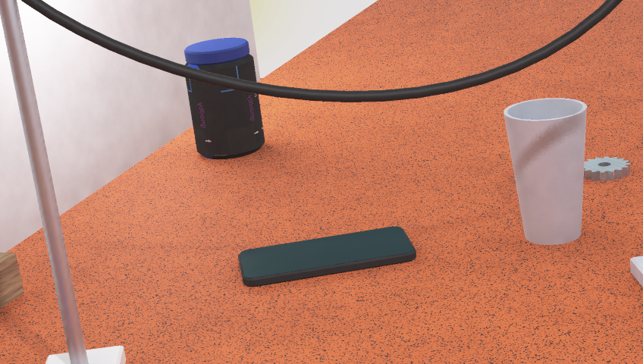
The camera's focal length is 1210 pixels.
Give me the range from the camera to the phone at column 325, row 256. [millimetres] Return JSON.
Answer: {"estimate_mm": 1023}
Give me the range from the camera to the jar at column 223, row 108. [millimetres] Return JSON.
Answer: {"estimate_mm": 1339}
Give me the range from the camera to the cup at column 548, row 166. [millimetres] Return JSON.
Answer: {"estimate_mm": 981}
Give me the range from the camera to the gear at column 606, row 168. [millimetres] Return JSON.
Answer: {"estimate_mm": 1149}
